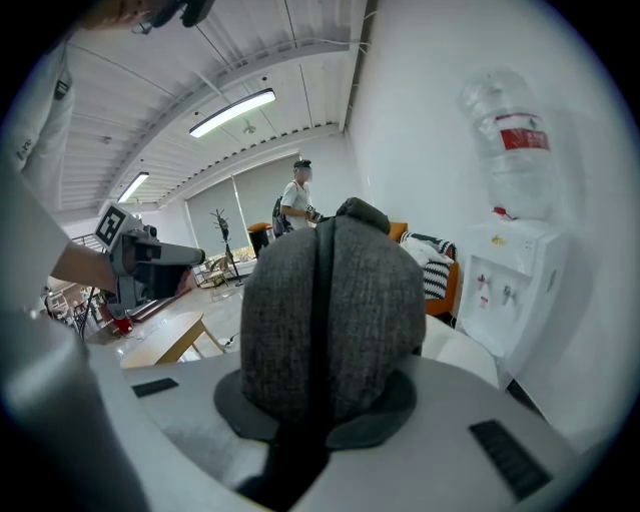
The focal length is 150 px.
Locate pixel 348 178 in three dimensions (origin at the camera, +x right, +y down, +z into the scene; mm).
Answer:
(553, -1533, 2799)

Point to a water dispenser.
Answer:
(505,290)

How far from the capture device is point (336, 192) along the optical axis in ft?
9.471

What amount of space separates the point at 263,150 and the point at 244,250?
7.474ft

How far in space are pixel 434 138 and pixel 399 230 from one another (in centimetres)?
91.3

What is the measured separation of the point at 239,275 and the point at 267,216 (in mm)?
1571

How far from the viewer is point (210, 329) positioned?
1.610 m

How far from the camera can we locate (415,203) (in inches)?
46.12

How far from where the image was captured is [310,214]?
1567mm

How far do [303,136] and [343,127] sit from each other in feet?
2.567

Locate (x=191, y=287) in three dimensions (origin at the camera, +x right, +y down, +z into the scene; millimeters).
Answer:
(-3469, 825, 3350)

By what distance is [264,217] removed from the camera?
3.235 metres

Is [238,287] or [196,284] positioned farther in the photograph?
[196,284]

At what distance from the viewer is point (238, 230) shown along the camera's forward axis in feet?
10.907

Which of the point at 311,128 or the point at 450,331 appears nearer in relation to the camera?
the point at 450,331

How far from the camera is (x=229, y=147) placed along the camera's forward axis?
2343 millimetres

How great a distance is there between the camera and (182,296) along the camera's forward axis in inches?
120.74

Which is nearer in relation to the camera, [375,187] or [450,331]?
[450,331]
